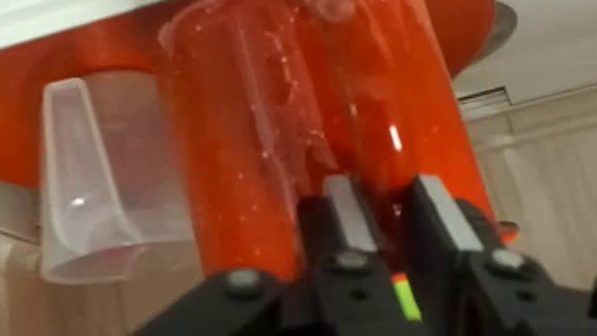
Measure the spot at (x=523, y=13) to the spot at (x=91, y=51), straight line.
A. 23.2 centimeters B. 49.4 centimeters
A.
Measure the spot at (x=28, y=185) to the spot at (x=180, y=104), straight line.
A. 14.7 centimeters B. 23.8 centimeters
B.
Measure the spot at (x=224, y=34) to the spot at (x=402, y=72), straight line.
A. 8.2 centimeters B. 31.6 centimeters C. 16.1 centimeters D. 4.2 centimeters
D.
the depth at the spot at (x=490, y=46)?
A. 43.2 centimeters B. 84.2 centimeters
A.
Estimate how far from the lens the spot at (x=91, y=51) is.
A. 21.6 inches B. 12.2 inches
B.
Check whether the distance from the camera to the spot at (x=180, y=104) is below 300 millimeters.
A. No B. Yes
B.
